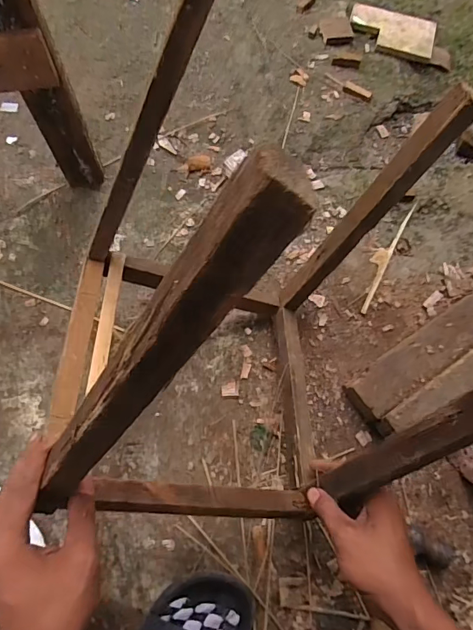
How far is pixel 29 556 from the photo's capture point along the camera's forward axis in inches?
11.77

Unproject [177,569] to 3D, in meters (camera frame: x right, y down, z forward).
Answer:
(-0.072, 0.311, 0.531)

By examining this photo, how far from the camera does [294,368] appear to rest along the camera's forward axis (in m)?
0.56

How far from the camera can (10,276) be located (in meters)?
0.67

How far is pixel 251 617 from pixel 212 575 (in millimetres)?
69

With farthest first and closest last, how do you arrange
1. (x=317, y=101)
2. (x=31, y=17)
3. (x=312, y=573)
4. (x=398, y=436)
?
1. (x=317, y=101)
2. (x=312, y=573)
3. (x=31, y=17)
4. (x=398, y=436)

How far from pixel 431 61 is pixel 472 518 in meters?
0.82

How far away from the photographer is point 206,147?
2.535 ft

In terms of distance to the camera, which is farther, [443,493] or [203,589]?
[443,493]

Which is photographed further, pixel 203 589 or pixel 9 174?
pixel 9 174

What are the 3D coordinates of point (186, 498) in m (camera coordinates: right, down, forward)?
(-0.046, 0.168, 0.399)

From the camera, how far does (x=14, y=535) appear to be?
30.2cm

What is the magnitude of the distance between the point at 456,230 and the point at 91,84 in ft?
2.37

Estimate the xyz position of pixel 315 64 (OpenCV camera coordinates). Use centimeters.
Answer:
(15.4, -49.1, 84.5)

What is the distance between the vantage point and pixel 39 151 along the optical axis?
76.4 centimetres

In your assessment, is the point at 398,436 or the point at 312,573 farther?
the point at 312,573

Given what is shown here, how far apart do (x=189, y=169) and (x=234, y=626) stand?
0.66 m

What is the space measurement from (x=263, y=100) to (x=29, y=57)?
42.7cm

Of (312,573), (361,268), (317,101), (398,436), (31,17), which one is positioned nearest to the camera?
(398,436)

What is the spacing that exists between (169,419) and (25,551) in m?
0.30

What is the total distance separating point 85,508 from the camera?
331mm

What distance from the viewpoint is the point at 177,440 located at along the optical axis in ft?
1.91

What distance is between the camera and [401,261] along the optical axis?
2.253ft
